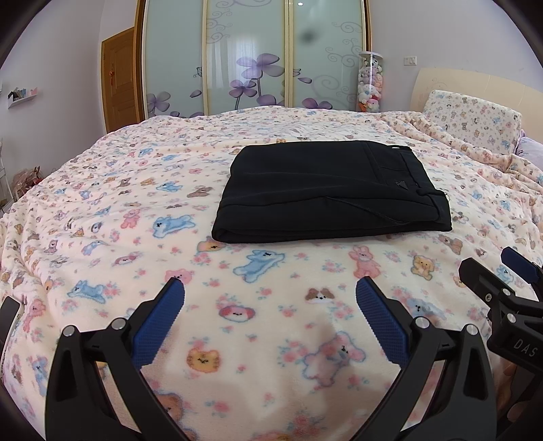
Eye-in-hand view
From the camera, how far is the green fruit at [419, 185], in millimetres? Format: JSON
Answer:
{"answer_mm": null}
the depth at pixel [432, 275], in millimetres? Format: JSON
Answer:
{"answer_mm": 163}
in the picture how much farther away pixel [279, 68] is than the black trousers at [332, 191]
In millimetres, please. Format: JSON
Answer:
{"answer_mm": 1465}
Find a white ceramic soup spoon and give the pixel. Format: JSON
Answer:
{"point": null}
